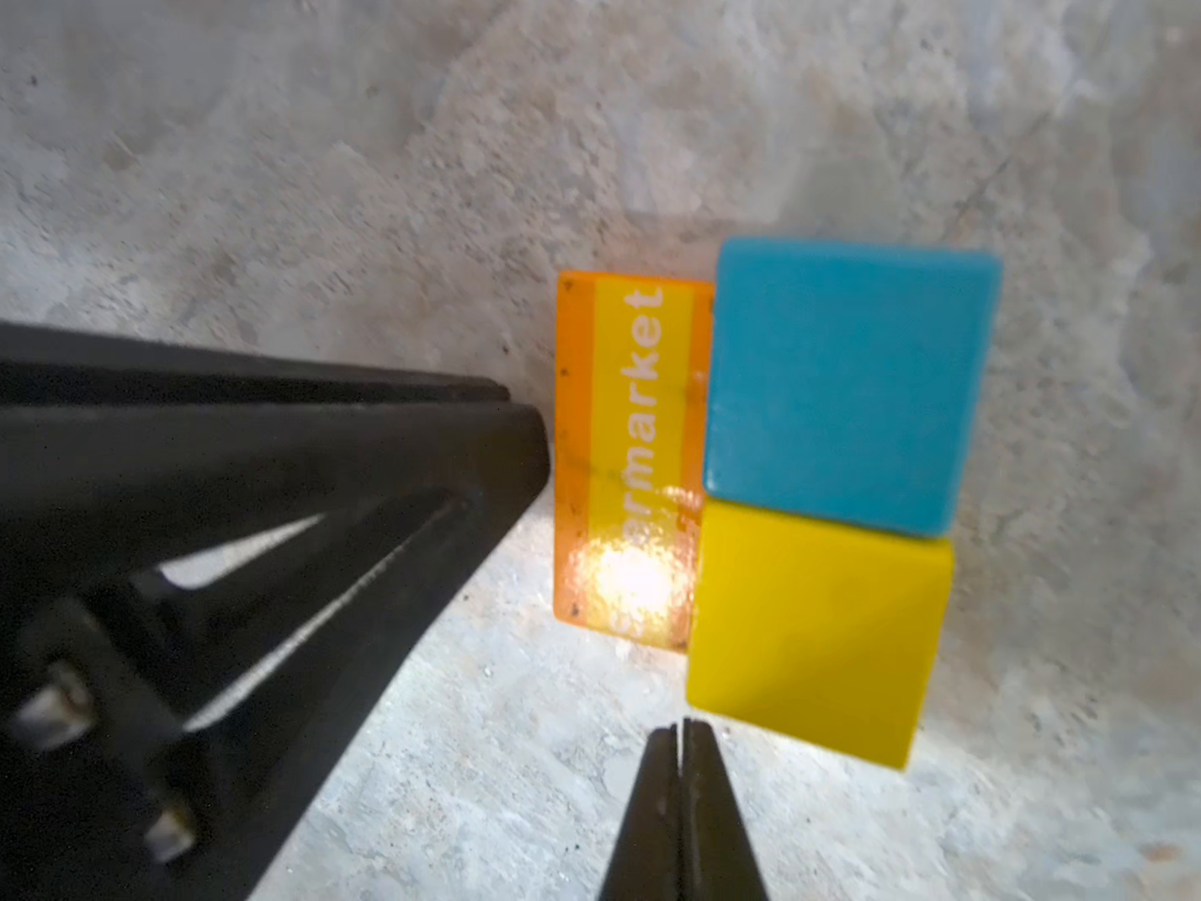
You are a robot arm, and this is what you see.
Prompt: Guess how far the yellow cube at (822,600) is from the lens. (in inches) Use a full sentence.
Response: The estimated depth of the yellow cube at (822,600) from the camera is 2.8 in.

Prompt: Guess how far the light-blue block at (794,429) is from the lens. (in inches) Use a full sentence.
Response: The estimated depth of the light-blue block at (794,429) from the camera is 2.6 in.

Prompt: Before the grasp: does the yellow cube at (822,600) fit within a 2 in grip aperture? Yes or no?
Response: Yes.

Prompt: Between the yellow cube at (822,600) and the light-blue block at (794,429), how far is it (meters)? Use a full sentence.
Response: Between the light-blue block at (794,429) and the yellow cube at (822,600), the distance is 0.020 m.

